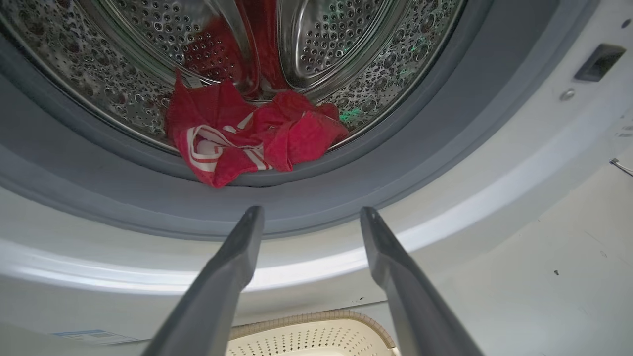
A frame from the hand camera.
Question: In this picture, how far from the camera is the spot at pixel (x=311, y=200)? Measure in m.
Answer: 0.185 meters

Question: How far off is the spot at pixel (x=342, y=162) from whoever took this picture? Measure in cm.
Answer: 19.2 centimeters

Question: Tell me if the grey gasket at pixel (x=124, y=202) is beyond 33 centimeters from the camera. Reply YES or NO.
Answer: NO

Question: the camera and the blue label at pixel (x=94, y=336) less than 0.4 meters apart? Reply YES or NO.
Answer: YES

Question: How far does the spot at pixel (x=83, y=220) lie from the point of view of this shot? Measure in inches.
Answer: 5.5 inches

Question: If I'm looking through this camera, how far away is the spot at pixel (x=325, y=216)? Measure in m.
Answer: 0.187 meters

